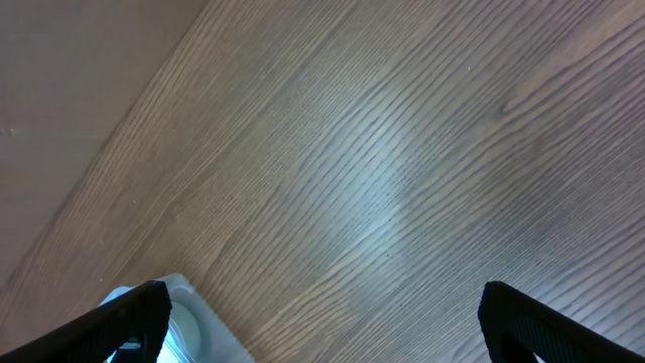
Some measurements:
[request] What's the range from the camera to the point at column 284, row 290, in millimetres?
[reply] 430 mm.
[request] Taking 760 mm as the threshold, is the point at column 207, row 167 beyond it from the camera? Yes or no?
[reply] No.
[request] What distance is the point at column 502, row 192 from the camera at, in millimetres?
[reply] 348 mm.
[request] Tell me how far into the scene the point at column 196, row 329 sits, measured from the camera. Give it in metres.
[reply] 0.465 m.
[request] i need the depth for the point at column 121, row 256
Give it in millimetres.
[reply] 513 mm.
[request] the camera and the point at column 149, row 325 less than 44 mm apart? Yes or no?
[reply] No.
